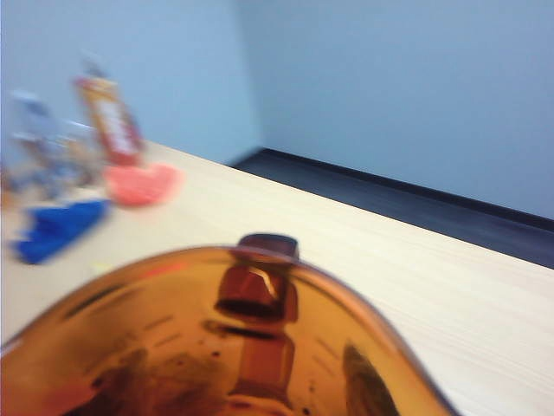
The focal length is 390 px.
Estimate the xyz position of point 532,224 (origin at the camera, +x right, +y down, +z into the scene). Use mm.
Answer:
(1036, 71, 1635)

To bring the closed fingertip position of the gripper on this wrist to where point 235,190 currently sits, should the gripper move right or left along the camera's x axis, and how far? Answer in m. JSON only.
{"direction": "left", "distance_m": 0.089}

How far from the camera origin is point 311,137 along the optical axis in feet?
7.756

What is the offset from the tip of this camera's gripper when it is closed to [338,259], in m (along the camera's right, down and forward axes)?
(0.092, 0.040, 0.481)

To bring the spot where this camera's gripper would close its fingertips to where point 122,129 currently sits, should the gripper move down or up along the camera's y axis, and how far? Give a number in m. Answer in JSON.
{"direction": "up", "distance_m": 0.226}

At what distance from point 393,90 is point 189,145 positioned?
1.177m

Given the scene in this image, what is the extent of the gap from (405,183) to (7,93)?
5.875 feet

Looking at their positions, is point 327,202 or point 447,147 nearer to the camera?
point 327,202

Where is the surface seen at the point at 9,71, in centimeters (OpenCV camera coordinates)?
(-104.1, -51.7, 150.6)

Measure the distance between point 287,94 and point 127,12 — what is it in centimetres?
93.5

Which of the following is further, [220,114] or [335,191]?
[220,114]

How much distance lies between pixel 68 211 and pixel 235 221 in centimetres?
33.6

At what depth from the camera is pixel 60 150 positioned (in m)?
0.954

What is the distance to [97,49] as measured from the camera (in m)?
1.749

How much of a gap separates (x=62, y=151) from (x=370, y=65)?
137.2 centimetres

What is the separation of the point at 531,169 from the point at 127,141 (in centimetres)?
145.5

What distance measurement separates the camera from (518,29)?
133.0 centimetres

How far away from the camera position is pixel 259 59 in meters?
2.365

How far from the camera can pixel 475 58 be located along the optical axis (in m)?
1.474

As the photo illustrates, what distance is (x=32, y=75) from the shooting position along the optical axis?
1571 mm

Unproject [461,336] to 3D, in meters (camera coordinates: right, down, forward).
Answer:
(0.196, 0.142, 0.432)

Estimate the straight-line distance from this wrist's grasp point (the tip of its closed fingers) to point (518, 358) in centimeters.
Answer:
40.9

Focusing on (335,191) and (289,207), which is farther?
(335,191)

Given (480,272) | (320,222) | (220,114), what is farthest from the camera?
(220,114)

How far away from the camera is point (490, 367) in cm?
39.6

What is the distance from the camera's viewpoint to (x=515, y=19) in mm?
1323

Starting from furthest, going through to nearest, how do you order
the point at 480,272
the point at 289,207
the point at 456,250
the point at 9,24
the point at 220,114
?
the point at 220,114, the point at 9,24, the point at 289,207, the point at 456,250, the point at 480,272
